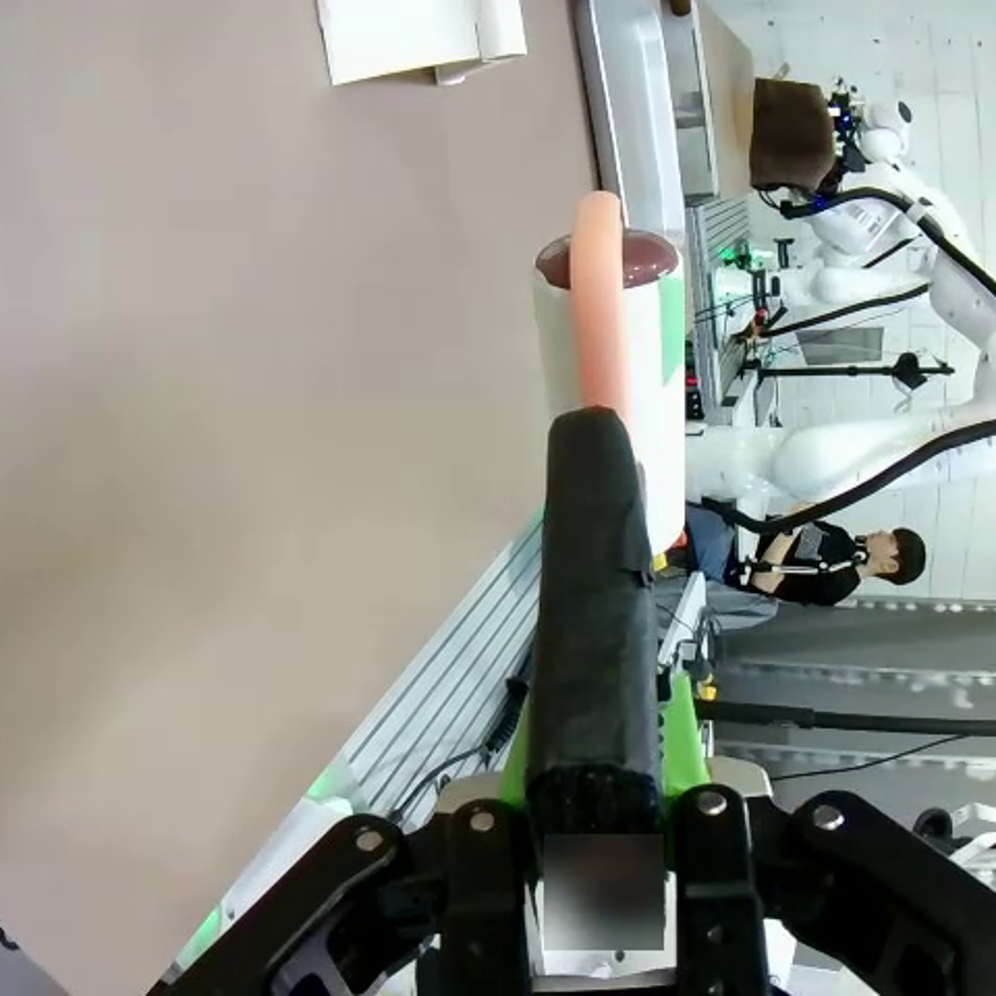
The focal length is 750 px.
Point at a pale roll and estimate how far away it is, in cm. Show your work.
Location: (613, 312)
Opposite edges: (572, 307), (624, 305)
Apparent size = √((624 − 572)² + (307 − 305)²) = 52 px
True size ≈ 1.3 cm
Distance from the camera = focal length × true size ÷ apparent size = 750 × 1.3 ÷ 52 = 18.8 cm
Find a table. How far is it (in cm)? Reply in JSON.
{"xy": [216, 416], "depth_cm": 30.8}
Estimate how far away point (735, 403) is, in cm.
242.9
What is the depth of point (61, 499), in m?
0.234
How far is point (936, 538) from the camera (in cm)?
401.6
